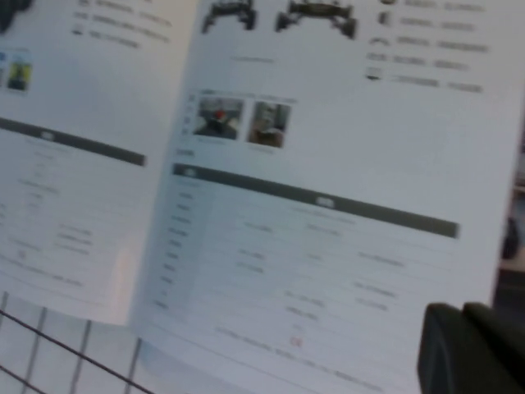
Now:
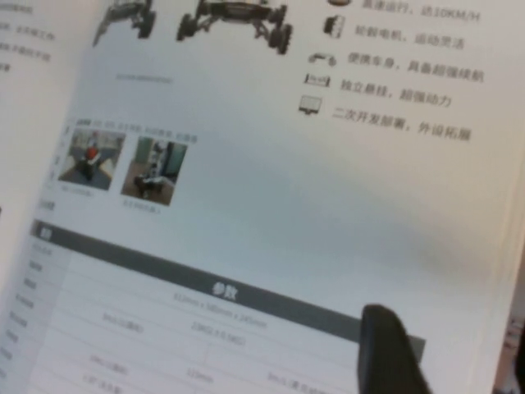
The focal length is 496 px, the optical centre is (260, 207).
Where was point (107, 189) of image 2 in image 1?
[235, 139]
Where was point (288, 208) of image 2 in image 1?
[363, 144]
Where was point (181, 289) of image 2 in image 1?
[295, 201]
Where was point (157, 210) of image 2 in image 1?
[274, 151]
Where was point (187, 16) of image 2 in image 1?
[281, 14]
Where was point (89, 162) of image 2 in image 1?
[219, 120]
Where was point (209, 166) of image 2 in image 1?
[306, 120]
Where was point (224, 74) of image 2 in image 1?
[311, 56]
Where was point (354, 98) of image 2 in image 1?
[403, 68]
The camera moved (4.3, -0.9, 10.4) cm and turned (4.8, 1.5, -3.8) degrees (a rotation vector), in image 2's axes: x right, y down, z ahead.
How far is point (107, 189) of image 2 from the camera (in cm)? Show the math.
Same point in image 1: (235, 139)
Lens distortion: small
Without the rotation = (235, 139) rotated by (-4.8, -1.5, 3.8) degrees = (225, 179)
Parallax in x = 225 - 107 = 118 px
Pixels from centre = 225 - 260 = -35 px
Depth = (focal length · move right - pixels from centre · move ahead) / parallax = (496 · 4.3 - (-35) · 10.4) / 118 = (2132.8 - (-364)) / 118 = 2496.8 / 118 = 21.2 cm
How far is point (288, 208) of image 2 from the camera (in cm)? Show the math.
Same point in image 1: (363, 144)
Lens distortion: small
Without the rotation = (363, 144) rotated by (-4.8, -1.5, 3.8) degrees = (351, 192)
Parallax in x = 351 - 288 = 63 px
Pixels from centre = 351 - 260 = 91 px
Depth = (focal length · move right - pixels from centre · move ahead) / parallax = (496 · 4.3 - 91 · 10.4) / 63 = (2132.8 - 946.4) / 63 = 1186.4 / 63 = 18.8 cm
